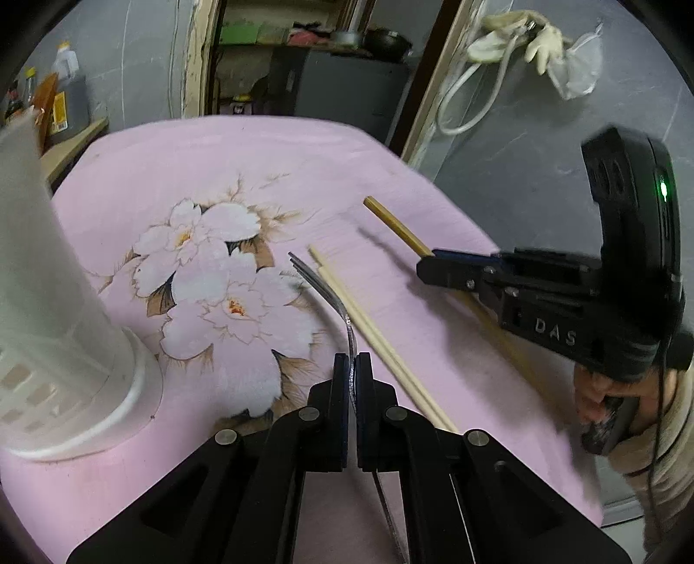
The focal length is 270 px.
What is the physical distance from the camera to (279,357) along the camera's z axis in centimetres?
13.1

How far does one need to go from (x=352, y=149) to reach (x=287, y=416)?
33.7cm

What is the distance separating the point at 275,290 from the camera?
0.516 ft

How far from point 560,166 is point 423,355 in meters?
0.704

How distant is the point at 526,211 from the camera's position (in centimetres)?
61.1

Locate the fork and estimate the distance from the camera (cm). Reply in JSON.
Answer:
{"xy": [323, 289], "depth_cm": 15.1}

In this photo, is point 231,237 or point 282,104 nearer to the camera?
point 231,237

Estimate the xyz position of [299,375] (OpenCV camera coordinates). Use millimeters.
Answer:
(-25, 42, 129)

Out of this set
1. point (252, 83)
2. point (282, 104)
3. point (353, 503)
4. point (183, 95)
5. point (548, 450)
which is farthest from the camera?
point (252, 83)

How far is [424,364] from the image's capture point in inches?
5.94

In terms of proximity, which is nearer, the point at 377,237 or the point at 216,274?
the point at 216,274

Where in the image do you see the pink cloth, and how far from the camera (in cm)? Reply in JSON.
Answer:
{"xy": [269, 165], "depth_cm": 24.5}

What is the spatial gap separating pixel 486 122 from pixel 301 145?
2.324ft

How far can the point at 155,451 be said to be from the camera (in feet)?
0.269

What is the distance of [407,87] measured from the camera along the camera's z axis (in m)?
0.919

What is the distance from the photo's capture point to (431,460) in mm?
60

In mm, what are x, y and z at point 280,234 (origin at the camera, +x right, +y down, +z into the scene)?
(-50, -43, 189)

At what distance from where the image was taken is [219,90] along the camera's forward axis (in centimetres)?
110.7

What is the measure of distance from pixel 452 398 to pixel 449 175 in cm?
91.6
